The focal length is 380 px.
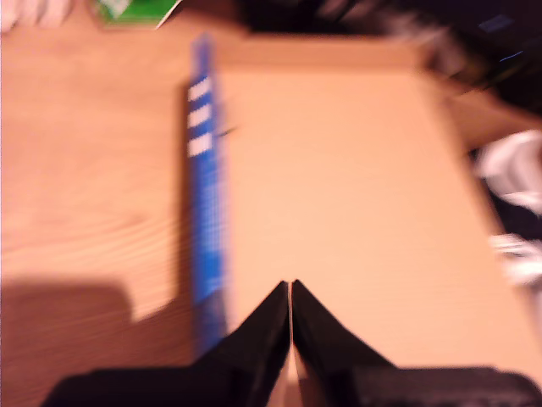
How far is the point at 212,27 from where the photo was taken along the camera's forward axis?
1.455 ft

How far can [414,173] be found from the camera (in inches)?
11.91

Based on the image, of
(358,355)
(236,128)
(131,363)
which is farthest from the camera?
(236,128)

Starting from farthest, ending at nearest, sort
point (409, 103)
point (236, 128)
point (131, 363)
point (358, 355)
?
1. point (409, 103)
2. point (236, 128)
3. point (131, 363)
4. point (358, 355)

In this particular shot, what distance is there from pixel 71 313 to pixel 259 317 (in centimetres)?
18.2

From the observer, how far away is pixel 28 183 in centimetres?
26.2

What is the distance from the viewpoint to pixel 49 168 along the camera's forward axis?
0.27 meters

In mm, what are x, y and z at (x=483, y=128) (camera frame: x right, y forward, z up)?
(225, 428, 92)

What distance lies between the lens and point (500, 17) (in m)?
0.44

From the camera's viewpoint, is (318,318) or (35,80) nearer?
(318,318)

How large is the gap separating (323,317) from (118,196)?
0.23 metres

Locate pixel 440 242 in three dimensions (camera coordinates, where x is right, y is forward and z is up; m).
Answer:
(0.113, 0.272, -0.022)

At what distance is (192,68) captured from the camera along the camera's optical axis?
0.39 m

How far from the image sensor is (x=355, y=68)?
357mm

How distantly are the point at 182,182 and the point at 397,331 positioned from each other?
7.81 inches

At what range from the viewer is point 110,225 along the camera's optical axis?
0.27 metres

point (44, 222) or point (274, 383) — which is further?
point (44, 222)

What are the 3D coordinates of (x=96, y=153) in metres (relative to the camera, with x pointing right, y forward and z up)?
(-0.142, 0.296, 0.045)

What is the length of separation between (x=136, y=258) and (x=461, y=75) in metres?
0.61

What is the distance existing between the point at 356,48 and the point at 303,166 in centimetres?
13.5

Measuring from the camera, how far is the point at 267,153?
0.29 meters

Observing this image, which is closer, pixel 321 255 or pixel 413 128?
pixel 321 255

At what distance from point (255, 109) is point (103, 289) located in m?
0.18
